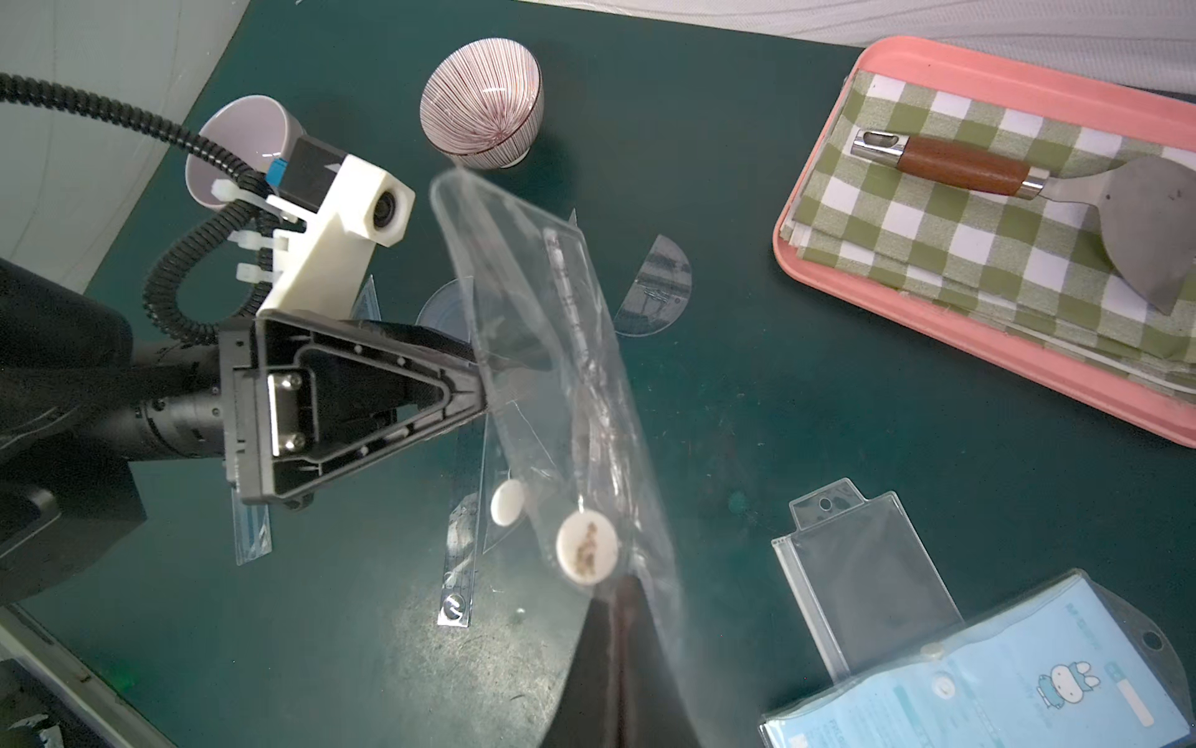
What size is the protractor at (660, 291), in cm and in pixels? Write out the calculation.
Real size ~ 8.0 cm
Edge pixels: (635, 337), (682, 251)
Apparent size = sqrt((682 - 635)**2 + (337 - 251)**2) = 98 px
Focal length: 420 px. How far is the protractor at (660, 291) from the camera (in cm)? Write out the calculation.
Depth = focal length * real size / apparent size = 420 * 8.0 / 98 = 34.3 cm
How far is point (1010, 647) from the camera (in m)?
0.252
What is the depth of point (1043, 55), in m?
0.339
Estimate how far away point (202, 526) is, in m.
0.385
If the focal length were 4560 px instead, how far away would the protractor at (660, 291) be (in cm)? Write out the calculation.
Depth = focal length * real size / apparent size = 4560 * 8.0 / 98 = 372.2 cm
